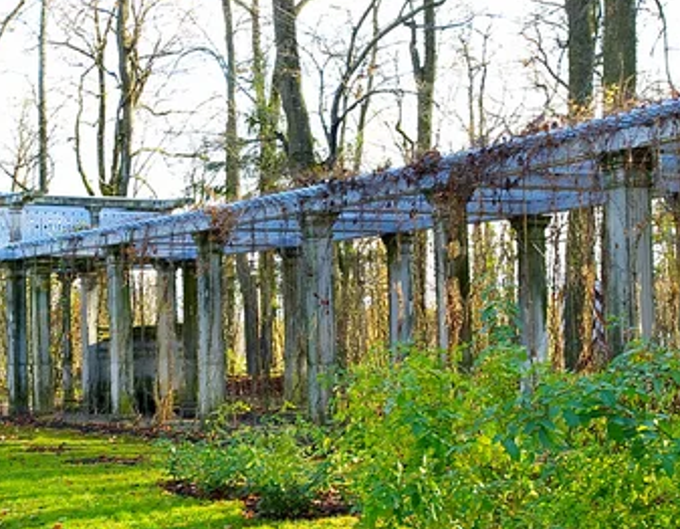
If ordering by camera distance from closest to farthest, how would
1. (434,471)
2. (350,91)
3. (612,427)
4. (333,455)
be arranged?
(612,427) → (434,471) → (333,455) → (350,91)

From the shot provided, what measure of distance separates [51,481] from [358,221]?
6.48 metres

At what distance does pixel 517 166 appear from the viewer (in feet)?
40.1

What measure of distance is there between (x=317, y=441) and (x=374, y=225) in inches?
337

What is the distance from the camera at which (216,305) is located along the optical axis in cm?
1876

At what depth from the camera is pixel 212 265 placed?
18.6m

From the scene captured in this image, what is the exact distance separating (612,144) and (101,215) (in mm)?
14649

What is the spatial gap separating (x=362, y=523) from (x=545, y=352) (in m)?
8.43

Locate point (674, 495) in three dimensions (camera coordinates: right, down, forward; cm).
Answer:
(162, 112, 596)

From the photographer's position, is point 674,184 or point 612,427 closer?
point 612,427

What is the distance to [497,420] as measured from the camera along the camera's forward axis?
257 inches

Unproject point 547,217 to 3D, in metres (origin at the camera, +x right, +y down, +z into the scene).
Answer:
(2.76, -0.63, 16.43)

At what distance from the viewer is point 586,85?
15666mm

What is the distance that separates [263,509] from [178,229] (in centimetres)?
890

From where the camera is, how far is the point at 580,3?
15453mm

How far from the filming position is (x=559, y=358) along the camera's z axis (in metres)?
14.7

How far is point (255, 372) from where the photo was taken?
23.6m

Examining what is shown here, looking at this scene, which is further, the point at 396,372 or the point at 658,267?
the point at 658,267

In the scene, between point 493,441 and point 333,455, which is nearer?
point 493,441

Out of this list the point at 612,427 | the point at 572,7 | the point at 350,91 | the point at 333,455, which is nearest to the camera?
the point at 612,427

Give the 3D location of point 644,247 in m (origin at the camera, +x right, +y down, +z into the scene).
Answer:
(2.75, -0.15, 11.14)

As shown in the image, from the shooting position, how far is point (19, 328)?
80.6ft

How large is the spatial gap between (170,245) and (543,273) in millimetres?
7246
